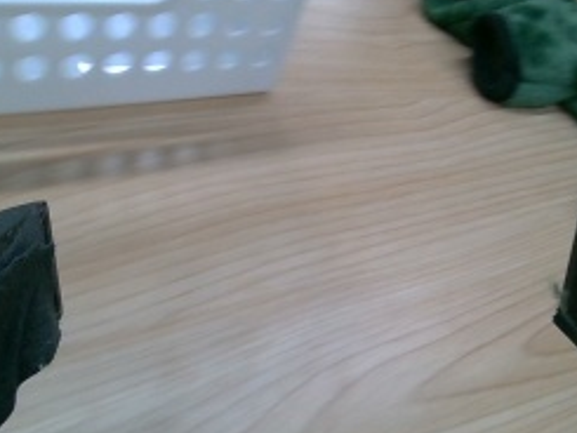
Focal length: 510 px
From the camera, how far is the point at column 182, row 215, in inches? 6.8 inches
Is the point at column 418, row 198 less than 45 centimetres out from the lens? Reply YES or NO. YES
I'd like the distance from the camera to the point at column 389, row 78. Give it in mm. 276 millimetres
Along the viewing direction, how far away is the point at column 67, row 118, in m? 0.188 metres
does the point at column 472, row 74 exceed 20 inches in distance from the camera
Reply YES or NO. NO
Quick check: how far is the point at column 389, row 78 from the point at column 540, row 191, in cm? 9.4 centimetres
